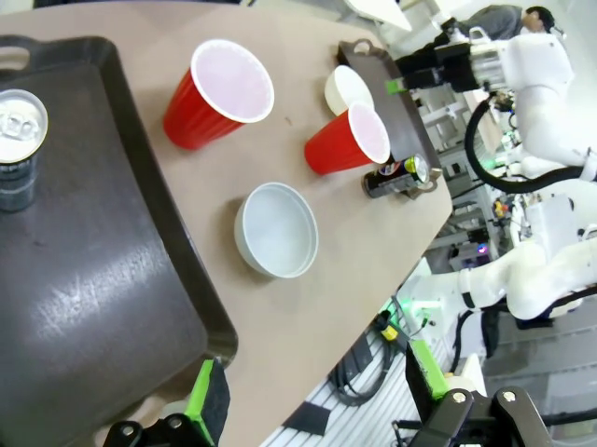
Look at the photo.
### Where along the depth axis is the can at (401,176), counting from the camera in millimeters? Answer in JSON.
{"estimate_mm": 550}

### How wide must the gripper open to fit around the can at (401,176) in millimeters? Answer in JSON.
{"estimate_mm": 56}

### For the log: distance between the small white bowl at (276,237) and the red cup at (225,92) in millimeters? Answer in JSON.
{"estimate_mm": 190}

